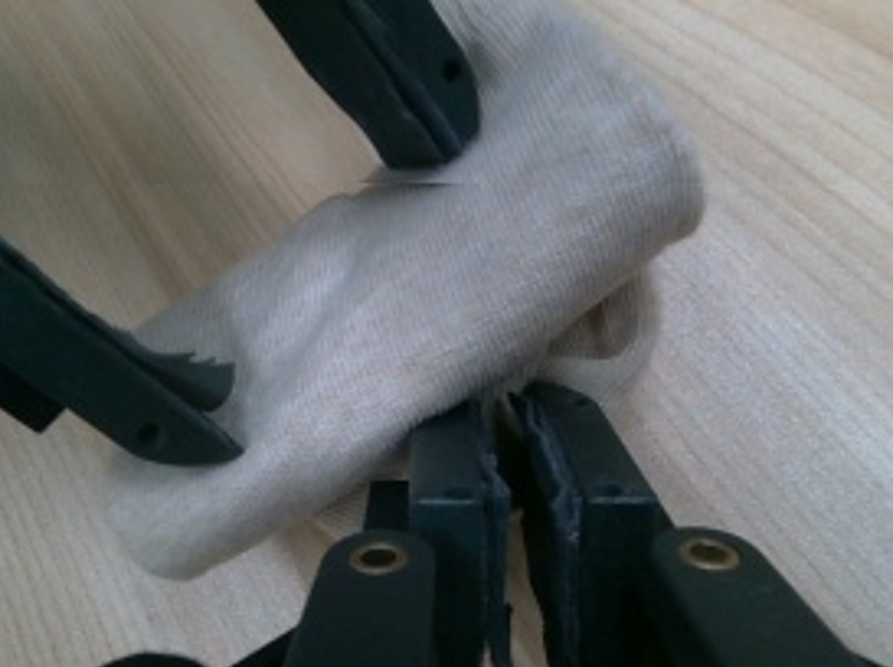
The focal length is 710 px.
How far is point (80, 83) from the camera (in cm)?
16.6
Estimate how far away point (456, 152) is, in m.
0.092
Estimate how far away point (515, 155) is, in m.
0.086
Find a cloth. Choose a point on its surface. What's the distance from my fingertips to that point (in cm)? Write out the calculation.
Where the fingertips would meet: at (493, 433), depth ~ 11.2 cm
Cloth: at (417, 299), depth ~ 8.6 cm
Forward = object depth - fingertip depth = 8.6 - 11.2 = -2.6 cm
Right of the fingertips ~ -1.1 cm
Down from the fingertips ~ -1.8 cm
Total distance = sqrt(forward**2 + right**2 + down**2) = sqrt((-2.6)**2 + (-1.1)**2 + (-1.8)**2) = 3.3 cm
